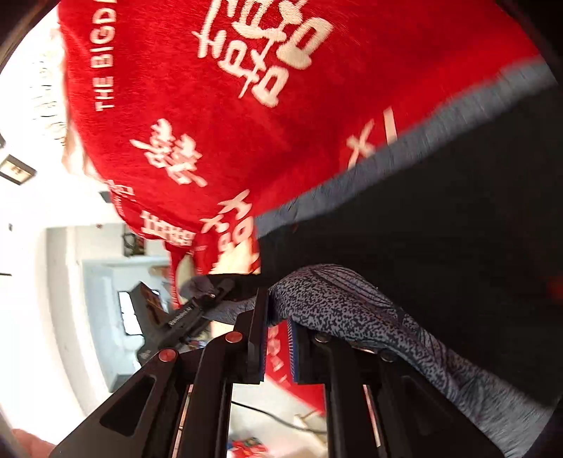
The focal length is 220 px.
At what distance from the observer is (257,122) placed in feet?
0.970

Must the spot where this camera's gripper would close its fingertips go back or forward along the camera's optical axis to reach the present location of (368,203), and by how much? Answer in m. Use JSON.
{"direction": "forward", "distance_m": 0.093}

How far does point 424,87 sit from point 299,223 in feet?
0.874

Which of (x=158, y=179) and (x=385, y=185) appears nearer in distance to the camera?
(x=385, y=185)

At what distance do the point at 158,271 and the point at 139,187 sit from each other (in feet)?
11.382

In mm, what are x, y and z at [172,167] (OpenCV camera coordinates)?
(-259, -174, 474)

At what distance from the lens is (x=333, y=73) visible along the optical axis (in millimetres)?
192

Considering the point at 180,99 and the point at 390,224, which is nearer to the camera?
the point at 390,224

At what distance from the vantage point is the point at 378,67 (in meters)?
0.170

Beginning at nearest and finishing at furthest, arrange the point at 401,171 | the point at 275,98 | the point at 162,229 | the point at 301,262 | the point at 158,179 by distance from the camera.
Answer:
1. the point at 401,171
2. the point at 275,98
3. the point at 301,262
4. the point at 158,179
5. the point at 162,229

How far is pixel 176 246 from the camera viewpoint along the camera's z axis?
4.778 feet

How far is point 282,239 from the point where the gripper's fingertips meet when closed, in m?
0.253

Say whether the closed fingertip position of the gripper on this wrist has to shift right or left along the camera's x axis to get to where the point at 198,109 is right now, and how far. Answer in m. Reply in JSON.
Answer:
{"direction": "left", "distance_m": 0.128}

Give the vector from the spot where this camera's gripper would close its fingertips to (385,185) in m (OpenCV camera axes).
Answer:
(0.112, -0.091, 0.069)

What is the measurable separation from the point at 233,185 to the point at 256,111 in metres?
0.249

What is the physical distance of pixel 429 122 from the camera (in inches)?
5.55

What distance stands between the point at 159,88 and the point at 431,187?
1.328 ft

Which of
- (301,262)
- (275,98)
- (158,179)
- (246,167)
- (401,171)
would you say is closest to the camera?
(401,171)

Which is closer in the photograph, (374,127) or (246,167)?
(374,127)

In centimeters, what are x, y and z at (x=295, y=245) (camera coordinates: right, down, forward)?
(3.0, 1.2, 34.4)

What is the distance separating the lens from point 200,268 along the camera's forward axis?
1170mm

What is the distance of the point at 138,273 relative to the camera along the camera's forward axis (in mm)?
3350

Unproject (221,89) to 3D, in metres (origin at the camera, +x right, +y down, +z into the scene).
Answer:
(-0.079, -0.212, 0.249)

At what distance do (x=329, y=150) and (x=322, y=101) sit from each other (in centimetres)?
8.5

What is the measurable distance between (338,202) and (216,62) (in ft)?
0.819

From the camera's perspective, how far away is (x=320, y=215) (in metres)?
0.299

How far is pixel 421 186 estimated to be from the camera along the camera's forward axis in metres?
0.158
